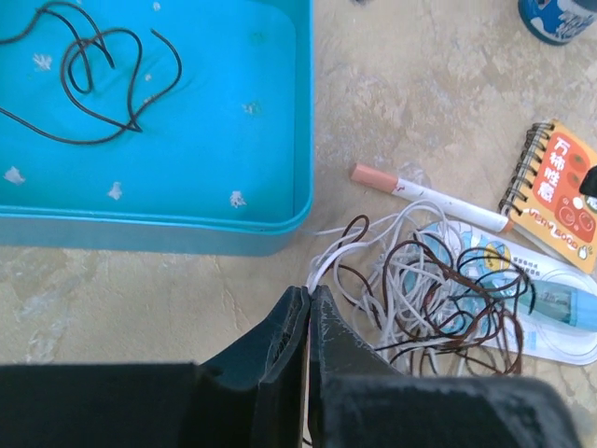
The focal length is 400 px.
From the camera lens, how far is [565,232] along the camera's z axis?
0.28m

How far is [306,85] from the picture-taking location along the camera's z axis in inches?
8.96

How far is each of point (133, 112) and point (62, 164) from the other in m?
0.05

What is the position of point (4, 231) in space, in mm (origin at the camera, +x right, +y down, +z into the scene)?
(-135, 4, 195)

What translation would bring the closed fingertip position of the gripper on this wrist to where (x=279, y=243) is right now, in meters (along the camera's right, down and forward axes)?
(-0.015, -0.016, 0.073)

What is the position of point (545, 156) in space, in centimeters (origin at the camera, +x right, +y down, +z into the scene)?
(19.2, -5.3, 29.6)

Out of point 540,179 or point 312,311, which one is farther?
point 540,179

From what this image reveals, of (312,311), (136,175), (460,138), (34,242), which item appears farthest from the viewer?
(460,138)

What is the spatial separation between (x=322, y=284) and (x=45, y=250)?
0.15 metres

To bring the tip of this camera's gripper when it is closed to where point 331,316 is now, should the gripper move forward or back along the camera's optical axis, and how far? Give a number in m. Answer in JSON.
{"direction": "back", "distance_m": 0.040}

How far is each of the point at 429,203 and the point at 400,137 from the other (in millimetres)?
54

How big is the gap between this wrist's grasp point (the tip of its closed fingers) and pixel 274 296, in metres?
0.09

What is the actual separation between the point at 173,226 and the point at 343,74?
0.582 ft

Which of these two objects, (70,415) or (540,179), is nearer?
(70,415)

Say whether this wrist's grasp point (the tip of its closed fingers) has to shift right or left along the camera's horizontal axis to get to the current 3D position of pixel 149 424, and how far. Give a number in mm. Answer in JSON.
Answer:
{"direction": "left", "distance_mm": 16}

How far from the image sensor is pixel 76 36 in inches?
9.74

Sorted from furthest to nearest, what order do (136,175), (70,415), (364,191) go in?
(364,191), (136,175), (70,415)

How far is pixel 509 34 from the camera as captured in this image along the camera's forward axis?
34.1 centimetres

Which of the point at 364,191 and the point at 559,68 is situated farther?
the point at 559,68

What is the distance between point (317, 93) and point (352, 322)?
0.519 feet

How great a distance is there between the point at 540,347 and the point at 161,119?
29.0 centimetres

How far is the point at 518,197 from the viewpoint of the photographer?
11.09 inches

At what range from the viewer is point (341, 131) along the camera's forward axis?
0.28 meters

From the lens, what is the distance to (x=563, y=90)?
0.34m

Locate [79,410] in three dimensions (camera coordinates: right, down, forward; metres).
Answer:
(-0.017, 0.014, 0.032)

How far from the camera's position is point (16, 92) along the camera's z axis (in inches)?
9.39

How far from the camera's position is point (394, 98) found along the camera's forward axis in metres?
0.30
